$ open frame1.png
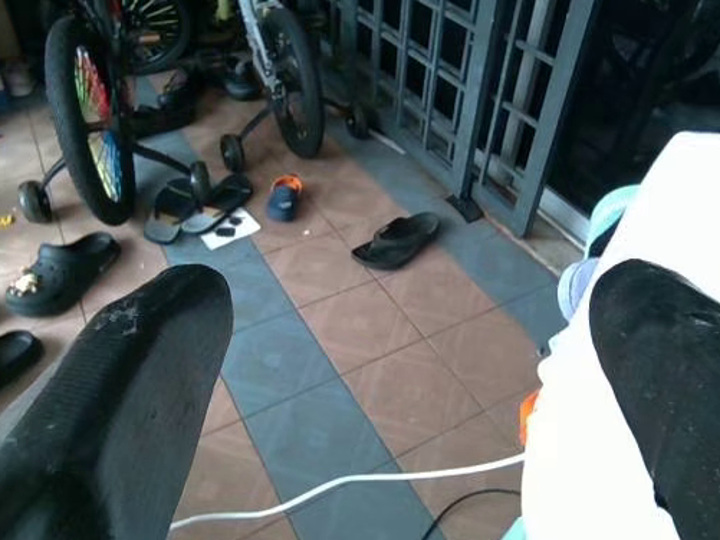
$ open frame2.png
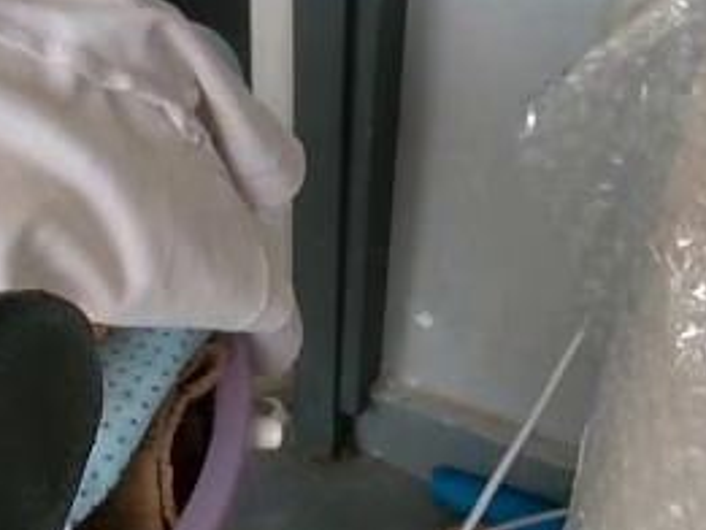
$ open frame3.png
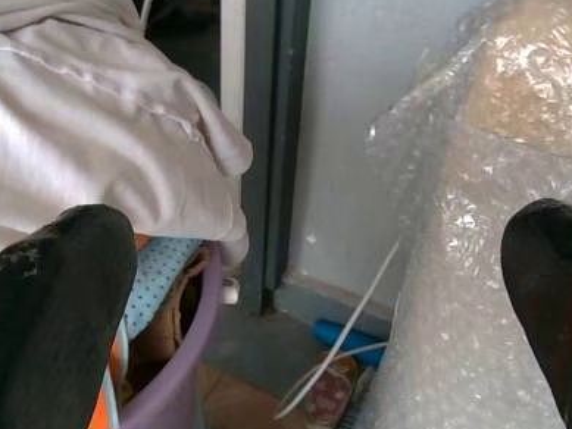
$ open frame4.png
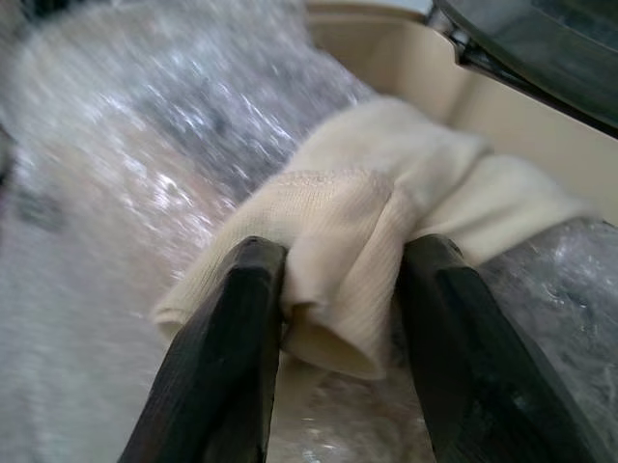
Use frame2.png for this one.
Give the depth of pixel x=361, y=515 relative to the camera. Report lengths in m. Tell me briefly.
Roughly 1.07 m from the viewpoint.
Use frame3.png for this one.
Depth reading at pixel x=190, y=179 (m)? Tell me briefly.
I'd estimate 0.34 m.
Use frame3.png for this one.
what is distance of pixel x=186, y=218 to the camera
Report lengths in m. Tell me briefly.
Its depth is about 0.33 m.
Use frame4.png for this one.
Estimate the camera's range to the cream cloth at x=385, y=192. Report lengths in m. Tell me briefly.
0.09 m, roughly.
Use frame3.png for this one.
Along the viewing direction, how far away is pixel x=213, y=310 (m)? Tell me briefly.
0.40 m, roughly.
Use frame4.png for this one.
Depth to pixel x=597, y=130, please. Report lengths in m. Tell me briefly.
Depth: 0.35 m.
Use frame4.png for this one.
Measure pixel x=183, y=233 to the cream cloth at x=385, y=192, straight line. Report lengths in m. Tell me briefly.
It's about 0.06 m.
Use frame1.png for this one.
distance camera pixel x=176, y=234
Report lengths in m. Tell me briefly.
It's 1.31 m away.
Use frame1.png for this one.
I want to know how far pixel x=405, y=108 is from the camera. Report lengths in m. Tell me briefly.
1.50 m or so.
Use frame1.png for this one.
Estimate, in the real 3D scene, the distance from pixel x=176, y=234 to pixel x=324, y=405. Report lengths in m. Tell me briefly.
~0.54 m
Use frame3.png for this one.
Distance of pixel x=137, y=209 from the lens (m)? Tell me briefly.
0.30 m from the camera.
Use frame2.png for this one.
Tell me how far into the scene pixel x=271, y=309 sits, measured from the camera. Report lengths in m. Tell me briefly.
Depth: 0.36 m.
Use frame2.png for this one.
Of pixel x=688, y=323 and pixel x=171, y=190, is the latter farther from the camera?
yep
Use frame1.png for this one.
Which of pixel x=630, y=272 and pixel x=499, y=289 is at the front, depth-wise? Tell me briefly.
Should be pixel x=630, y=272.
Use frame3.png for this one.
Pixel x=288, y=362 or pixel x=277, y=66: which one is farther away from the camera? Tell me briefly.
Looks like pixel x=288, y=362.
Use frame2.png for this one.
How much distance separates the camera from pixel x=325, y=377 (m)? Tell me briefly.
It's roughly 1.08 m from the lens.
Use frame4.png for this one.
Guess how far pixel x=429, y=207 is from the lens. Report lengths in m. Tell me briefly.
That's 0.10 m.
